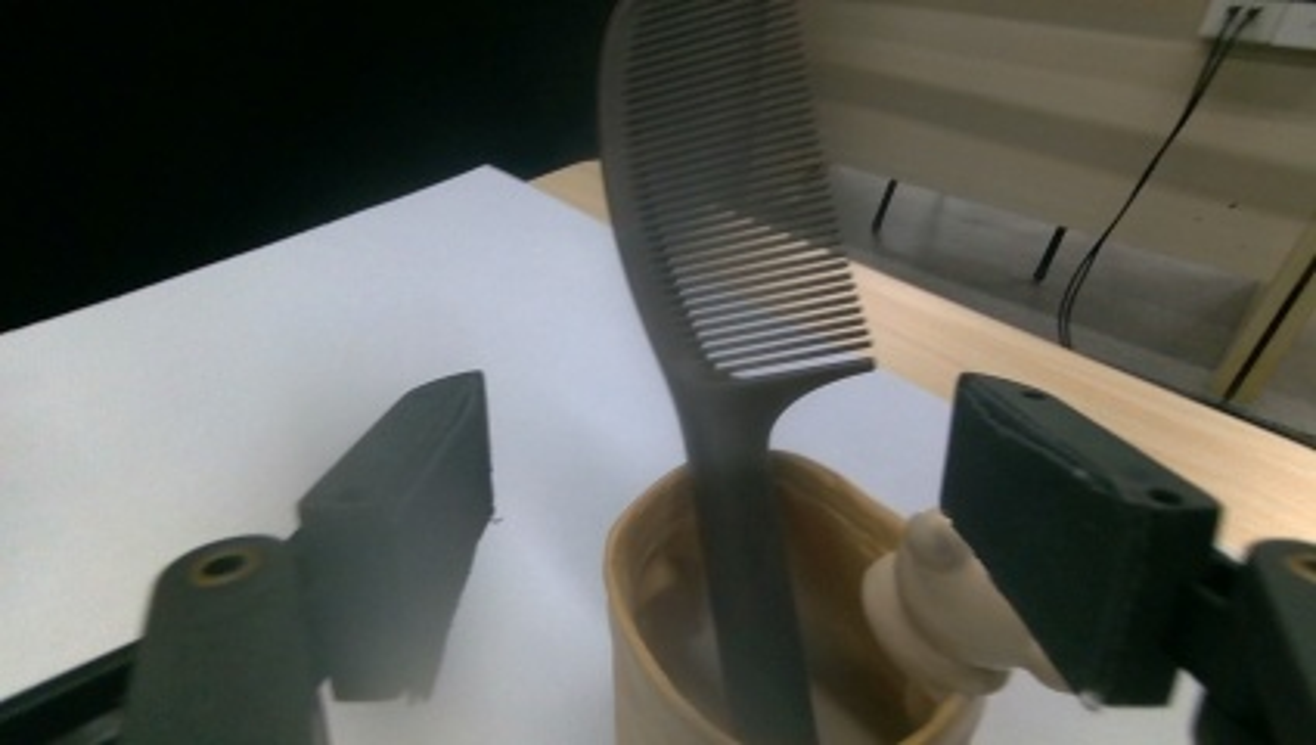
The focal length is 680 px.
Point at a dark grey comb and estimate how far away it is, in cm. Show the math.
Location: (730, 234)
Edges: (669, 383), (869, 338)
Apparent span = sqrt((869 - 669)^2 + (383 - 338)^2) = 205 px
True span: about 4.5 cm
Depth = focal length * true span / apparent span = 680 * 4.5 / 205 = 14.9 cm
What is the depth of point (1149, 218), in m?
1.137
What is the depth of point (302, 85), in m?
0.607
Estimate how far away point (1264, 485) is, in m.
0.262
